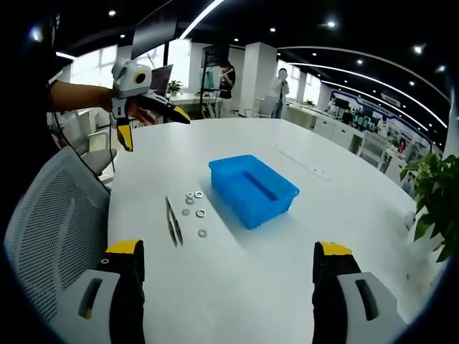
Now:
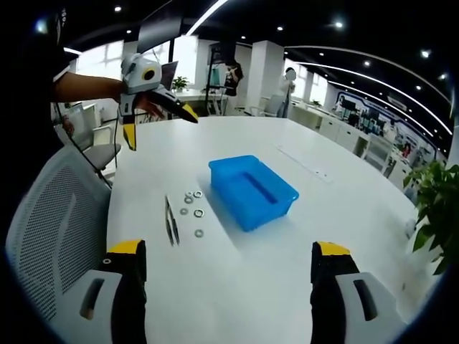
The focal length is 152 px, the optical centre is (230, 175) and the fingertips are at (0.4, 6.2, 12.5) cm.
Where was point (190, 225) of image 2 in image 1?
[193, 225]
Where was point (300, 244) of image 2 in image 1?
[301, 240]
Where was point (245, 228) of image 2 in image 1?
[248, 226]
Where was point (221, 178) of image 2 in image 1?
[221, 178]
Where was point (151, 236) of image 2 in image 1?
[153, 237]
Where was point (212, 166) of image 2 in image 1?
[212, 166]
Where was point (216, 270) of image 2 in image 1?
[222, 269]
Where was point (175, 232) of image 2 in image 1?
[178, 233]
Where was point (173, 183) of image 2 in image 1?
[172, 185]
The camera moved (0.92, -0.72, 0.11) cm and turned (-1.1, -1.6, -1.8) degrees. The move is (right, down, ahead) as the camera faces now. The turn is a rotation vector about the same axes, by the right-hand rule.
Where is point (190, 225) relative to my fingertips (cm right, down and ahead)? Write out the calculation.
Match in image 1: (193, 225)
Lens distortion: small
Corrected for the turn = (193, 225) rotated by (1.1, 1.6, 1.8) degrees = (196, 220)
Parallax in x = 196 - 190 = 6 px, too small to triangulate
Estimated depth: about 24.9 cm
Right of the camera: about -7.0 cm
Down from the camera: about 8.8 cm
From the fingertips = (right, down, depth) - fingertips = (-7.0, 8.8, 24.9) - (0.4, 6.2, 12.5) = (-7.4, 2.6, 12.4) cm
If I closed now, would that point be between the fingertips? no
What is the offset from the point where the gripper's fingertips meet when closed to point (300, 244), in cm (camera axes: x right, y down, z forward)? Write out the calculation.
Match in image 1: (301, 240)
Lens distortion: too large to triangulate
Estimated depth: about 23.2 cm
Right of the camera: about 12.5 cm
Down from the camera: about 12.5 cm
From the fingertips = (right, down, depth) - fingertips = (12.5, 12.5, 23.2) - (0.4, 6.2, 12.5) = (12.1, 6.3, 10.7) cm
If I closed now, would that point be between the fingertips? no
